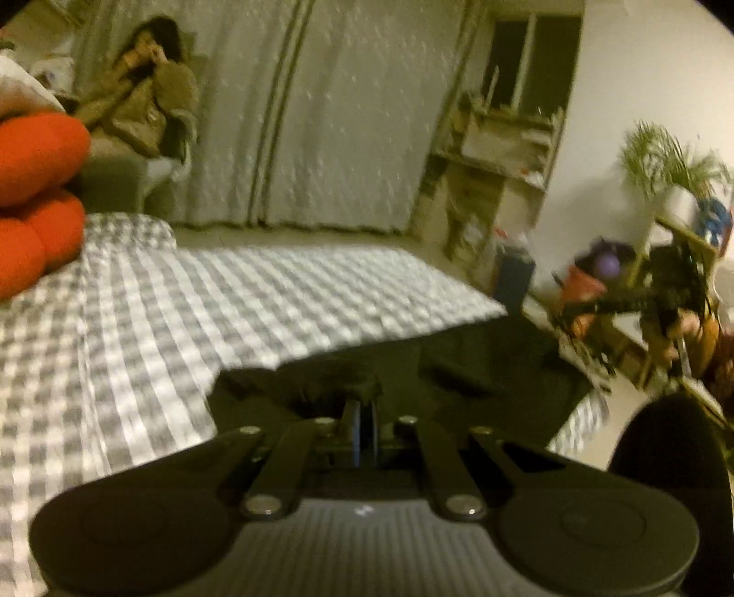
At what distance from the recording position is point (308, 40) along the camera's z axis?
1380 millimetres

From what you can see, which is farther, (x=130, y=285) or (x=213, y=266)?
(x=213, y=266)

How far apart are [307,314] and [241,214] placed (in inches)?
65.64

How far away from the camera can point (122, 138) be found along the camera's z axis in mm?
765

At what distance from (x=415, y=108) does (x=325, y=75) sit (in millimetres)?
674

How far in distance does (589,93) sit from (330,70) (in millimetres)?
1545

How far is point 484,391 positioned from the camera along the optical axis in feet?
1.03

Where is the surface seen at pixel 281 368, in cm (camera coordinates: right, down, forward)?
(-6.5, 3.6, 27.5)

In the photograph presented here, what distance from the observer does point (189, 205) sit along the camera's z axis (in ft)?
5.27

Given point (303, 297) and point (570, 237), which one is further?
point (570, 237)

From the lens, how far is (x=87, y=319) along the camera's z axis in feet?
0.84

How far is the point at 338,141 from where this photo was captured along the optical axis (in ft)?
5.99

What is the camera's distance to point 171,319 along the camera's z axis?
29.0 centimetres

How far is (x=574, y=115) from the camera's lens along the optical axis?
148.8cm

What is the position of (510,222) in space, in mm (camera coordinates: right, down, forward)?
(901, -618, 1883)

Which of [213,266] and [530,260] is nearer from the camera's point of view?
[213,266]

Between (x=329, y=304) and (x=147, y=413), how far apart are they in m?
0.25

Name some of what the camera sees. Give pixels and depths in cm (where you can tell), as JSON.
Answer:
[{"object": "black garment", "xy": [464, 363]}, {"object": "grey-and-white checked bed cover", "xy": [275, 299], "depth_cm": 38.4}, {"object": "plant", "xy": [665, 156]}]
